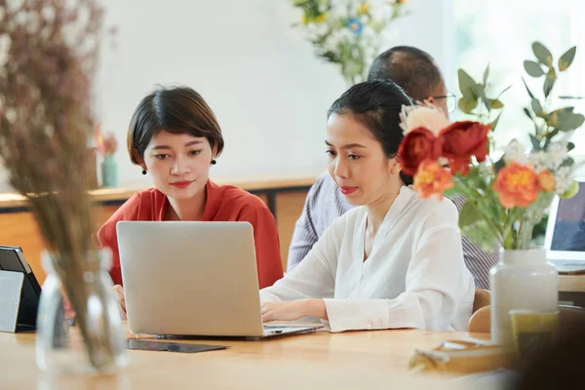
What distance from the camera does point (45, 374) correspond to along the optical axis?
2.13m

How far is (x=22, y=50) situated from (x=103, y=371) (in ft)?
1.64

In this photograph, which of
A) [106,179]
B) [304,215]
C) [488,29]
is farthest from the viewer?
[488,29]

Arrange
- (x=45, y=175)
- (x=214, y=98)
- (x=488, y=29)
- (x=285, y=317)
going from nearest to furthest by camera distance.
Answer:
(x=45, y=175) → (x=285, y=317) → (x=214, y=98) → (x=488, y=29)

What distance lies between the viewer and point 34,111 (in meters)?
1.89

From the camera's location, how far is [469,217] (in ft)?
8.42

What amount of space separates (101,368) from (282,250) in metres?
4.77

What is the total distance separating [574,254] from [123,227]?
2389 millimetres

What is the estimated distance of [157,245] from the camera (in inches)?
115

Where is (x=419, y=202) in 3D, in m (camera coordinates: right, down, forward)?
(0.31, 0.02, 3.43)

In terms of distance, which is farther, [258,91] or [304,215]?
[258,91]

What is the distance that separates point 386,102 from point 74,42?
5.60ft

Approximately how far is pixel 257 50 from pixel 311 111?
1.98ft

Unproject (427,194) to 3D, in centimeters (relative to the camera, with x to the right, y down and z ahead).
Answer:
(23, 0, 239)

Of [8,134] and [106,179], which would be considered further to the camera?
[106,179]

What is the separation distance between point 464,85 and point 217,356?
0.69 meters

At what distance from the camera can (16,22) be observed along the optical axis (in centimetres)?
187

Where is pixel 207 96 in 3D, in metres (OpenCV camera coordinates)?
(-0.45, -0.52, 7.29)

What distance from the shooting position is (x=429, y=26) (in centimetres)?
886

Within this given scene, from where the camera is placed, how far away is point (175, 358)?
8.23 ft

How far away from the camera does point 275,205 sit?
22.0 ft

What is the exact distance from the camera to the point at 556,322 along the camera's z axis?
236cm
